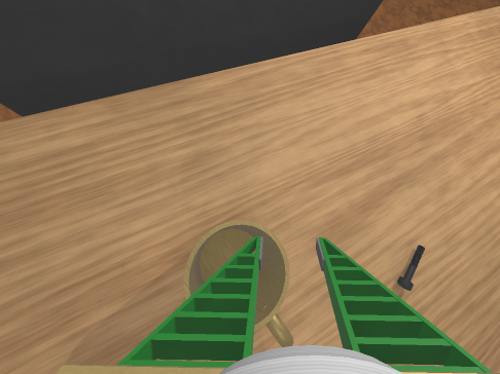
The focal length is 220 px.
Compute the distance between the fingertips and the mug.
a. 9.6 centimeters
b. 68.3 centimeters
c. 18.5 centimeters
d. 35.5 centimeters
a
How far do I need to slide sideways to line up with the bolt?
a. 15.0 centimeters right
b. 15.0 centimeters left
a
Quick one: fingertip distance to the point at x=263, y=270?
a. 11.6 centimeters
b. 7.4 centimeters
a
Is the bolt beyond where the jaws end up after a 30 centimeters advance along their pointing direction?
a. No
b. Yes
a
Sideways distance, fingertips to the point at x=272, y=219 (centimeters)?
1.0 centimeters left.
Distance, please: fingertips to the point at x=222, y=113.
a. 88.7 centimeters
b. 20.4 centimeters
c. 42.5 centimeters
b
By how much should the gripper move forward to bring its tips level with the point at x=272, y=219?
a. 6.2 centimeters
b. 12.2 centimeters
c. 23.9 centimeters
b
